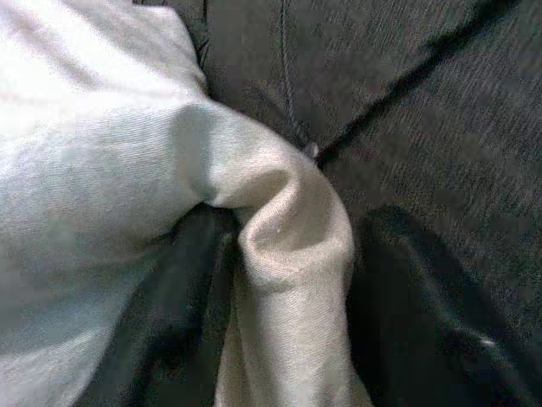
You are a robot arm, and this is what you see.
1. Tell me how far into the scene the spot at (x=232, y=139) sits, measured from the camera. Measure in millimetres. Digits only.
80
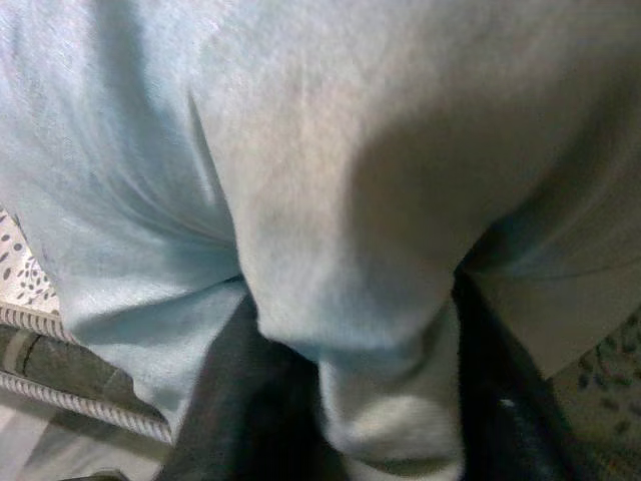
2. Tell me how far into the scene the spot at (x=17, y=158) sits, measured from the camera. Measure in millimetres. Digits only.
94
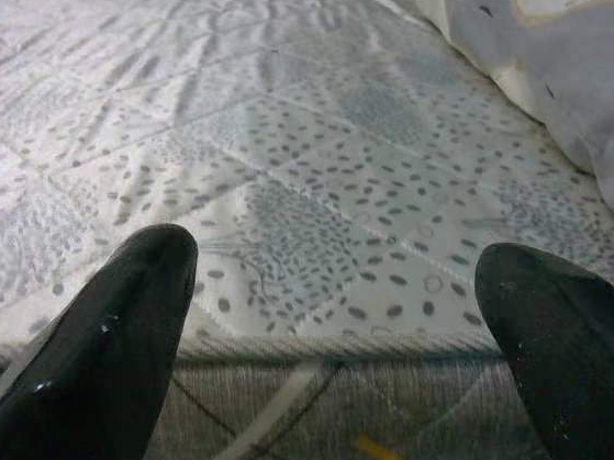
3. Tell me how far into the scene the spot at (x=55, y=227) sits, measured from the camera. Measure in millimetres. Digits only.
251
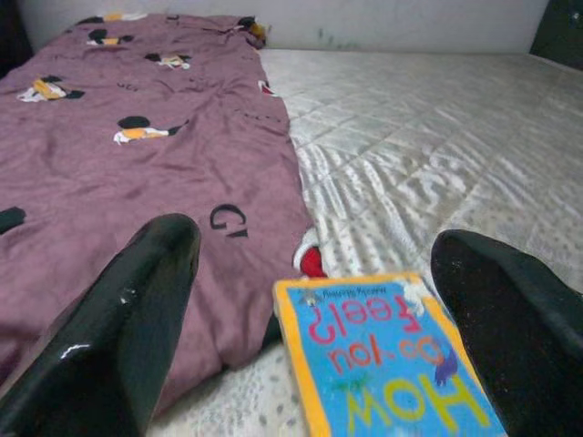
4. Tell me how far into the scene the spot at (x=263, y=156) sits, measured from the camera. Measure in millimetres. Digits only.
551
